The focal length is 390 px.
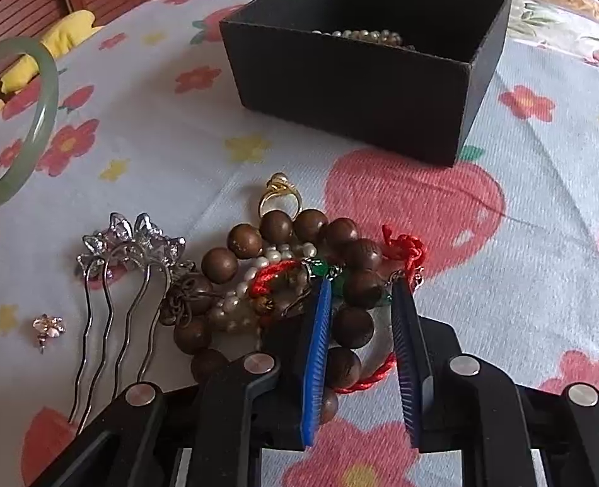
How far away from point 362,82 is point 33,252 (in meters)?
0.195

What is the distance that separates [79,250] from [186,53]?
0.184 m

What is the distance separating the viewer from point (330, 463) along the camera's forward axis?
0.110m

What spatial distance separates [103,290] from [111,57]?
0.258m

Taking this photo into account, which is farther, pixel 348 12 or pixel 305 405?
pixel 348 12

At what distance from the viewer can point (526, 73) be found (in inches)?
7.99

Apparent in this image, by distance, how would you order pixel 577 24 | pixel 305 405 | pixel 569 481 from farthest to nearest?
pixel 577 24 > pixel 305 405 > pixel 569 481

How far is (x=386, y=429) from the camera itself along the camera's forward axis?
0.371 ft

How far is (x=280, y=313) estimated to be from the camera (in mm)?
129

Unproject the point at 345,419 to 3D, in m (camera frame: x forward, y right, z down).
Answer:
(0.118, 0.013, 0.058)

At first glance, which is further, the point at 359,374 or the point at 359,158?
the point at 359,158

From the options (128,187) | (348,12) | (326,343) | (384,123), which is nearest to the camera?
(326,343)

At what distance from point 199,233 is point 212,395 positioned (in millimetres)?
107

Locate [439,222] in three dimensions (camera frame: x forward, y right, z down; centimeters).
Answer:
(15.3, 5.7, -0.8)

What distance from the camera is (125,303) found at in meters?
0.155

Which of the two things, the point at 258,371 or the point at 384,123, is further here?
the point at 384,123

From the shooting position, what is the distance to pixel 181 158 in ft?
0.660

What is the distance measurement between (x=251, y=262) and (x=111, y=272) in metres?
0.073

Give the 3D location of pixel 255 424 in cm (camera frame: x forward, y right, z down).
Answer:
(7.1, -1.0, 3.6)

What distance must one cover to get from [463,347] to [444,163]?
8.5 centimetres

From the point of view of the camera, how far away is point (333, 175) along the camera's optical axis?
17.6 centimetres

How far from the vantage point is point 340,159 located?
0.182m

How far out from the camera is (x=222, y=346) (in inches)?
5.47
